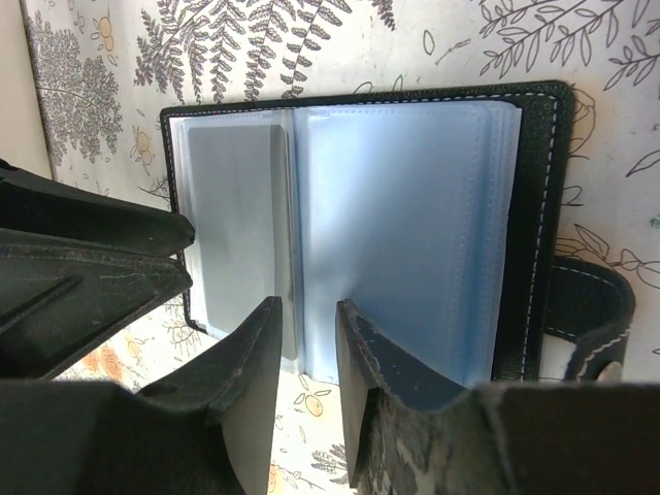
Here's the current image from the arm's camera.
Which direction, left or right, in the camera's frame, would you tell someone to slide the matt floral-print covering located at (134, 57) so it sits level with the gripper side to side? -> right
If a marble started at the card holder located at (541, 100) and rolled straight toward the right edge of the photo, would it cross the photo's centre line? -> no
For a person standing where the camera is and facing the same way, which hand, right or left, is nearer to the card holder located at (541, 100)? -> right
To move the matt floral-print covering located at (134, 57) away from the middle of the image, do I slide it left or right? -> left
